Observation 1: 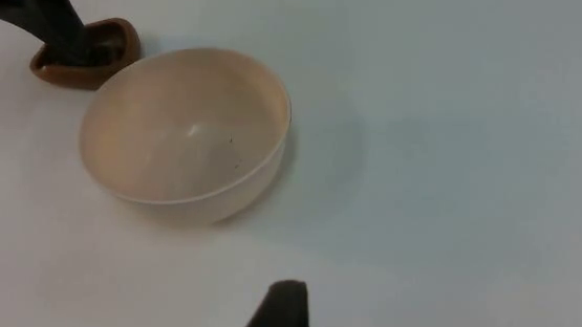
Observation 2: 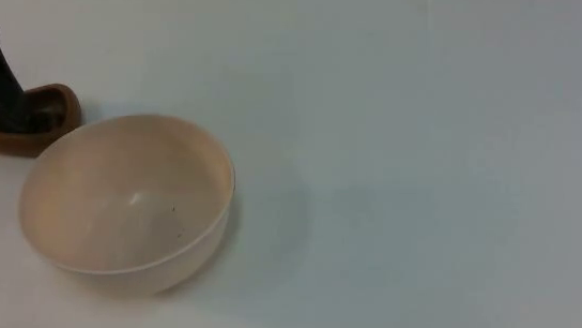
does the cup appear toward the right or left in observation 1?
left
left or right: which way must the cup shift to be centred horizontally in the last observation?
right
